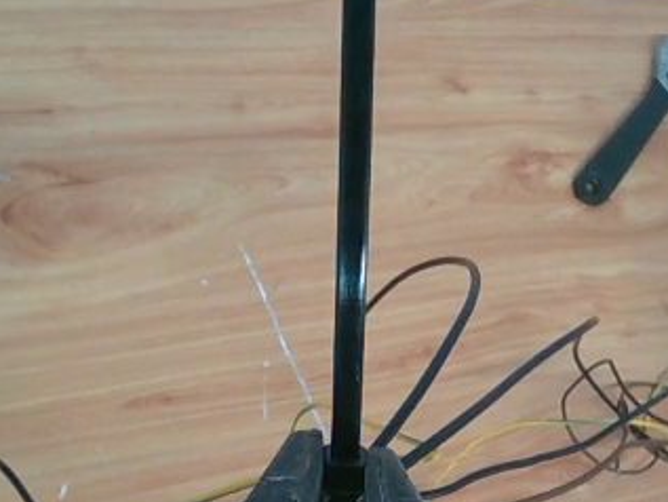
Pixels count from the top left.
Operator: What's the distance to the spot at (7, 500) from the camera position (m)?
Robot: 0.35 metres.
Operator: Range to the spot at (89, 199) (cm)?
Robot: 43 centimetres.
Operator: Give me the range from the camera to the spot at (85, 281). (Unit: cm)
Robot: 41 centimetres.
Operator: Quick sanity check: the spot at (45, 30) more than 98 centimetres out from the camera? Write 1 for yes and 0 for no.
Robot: 0
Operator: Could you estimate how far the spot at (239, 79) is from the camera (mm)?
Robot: 494 millimetres.
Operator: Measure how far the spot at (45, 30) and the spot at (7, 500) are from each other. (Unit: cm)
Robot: 26 centimetres.
